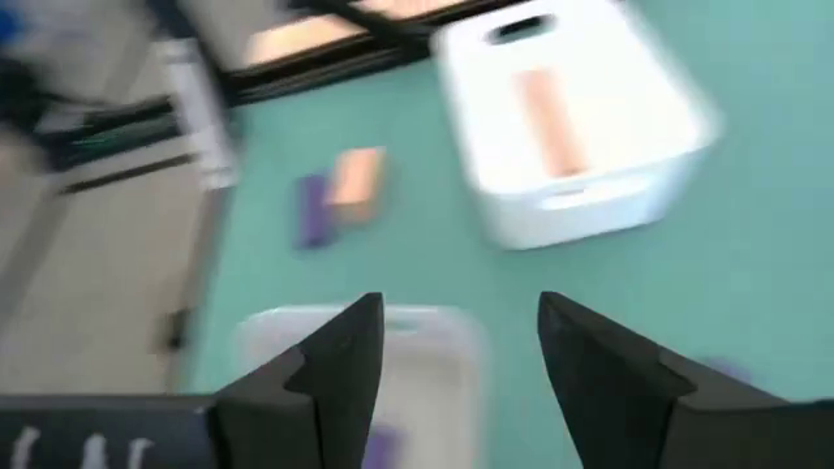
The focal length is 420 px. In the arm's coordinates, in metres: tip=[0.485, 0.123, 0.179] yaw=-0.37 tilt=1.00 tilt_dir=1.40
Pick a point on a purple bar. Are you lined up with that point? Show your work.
Purple bar: pixel (314, 216)
Where the gripper would land if lowered straight down: (523, 431)
Gap right in the picture ≈ -0.150 m
Gap up in the picture ≈ 0.173 m
Picture right, in the arm's axes = (cos(yaw), sin(yaw)) = (cos(-0.37), sin(-0.37)) = (0.932, -0.362)
Picture up, in the arm's axes = (-sin(yaw), cos(yaw)) = (0.362, 0.932)
Move = gap right × picture right + gap up × picture up = -0.150 × (0.932, -0.362) + 0.173 × (0.362, 0.932) = (-0.077, 0.216) m
New position = tip + move = (0.485, 0.123) + (-0.077, 0.216) = (0.408, 0.339) m
Length of the move = √((-0.077)² + 0.216²) = 0.229 m
Lined up (within 0.02 m)? 0.229 ≥ 0.02, so no
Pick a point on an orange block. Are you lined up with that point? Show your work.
Orange block: pixel (355, 183)
Where the gripper would land if lowered straight down: (523, 431)
Gap right in the picture ≈ -0.109 m
Gap up in the picture ≈ 0.189 m
Picture right, in the arm's axes = (cos(yaw), sin(yaw)) = (cos(-0.37), sin(-0.37)) = (0.932, -0.362)
Picture up, in the arm's axes = (-sin(yaw), cos(yaw)) = (0.362, 0.932)
Move = gap right × picture right + gap up × picture up = -0.109 × (0.932, -0.362) + 0.189 × (0.362, 0.932) = (-0.033, 0.216) m
New position = tip + move = (0.485, 0.123) + (-0.033, 0.216) = (0.452, 0.339) m
Length of the move = √((-0.033)² + 0.216²) = 0.219 m
Lined up (within 0.02 m)? 0.219 ≥ 0.02, so no
